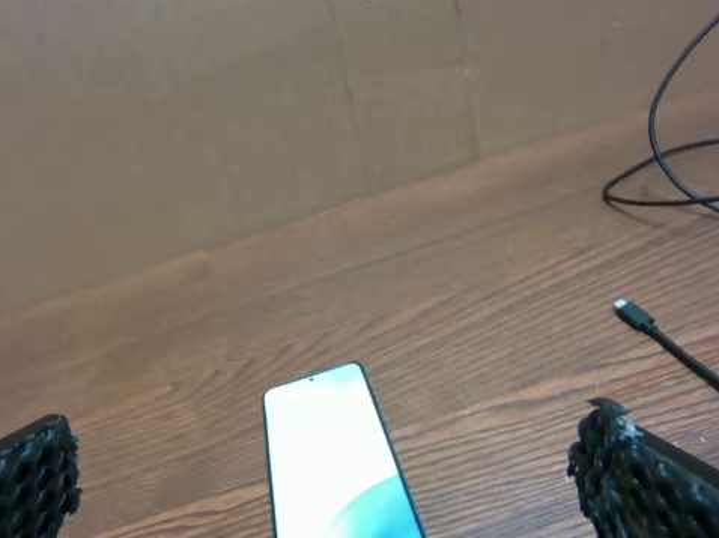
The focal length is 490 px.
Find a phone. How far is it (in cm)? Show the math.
Position in the image: (339, 487)
Endpoints: (271, 488), (391, 448)
Size in pixels = sqrt((391 - 271)^2 + (488 - 448)^2) = 126 px
Real size ≈ 7.5 cm
Depth = focal length * real size / size in pixels = 490 * 7.5 / 126 = 29.2 cm
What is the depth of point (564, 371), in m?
0.308
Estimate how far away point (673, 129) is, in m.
0.563
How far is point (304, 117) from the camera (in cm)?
57.6
